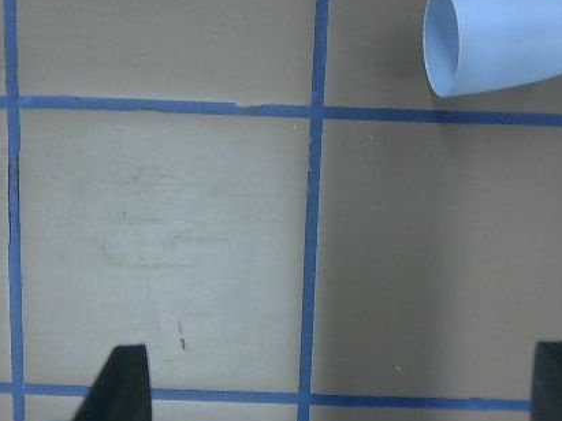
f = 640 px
Operator: Distance of the cup from the lens, in centimetres? Tell me briefly.
Robot: It's 42 cm away.
Operator: sideways and vertical correction to aim the gripper at the cup, in centimetres? Tell me briefly.
Robot: Approximately 11 cm right and 9 cm up.
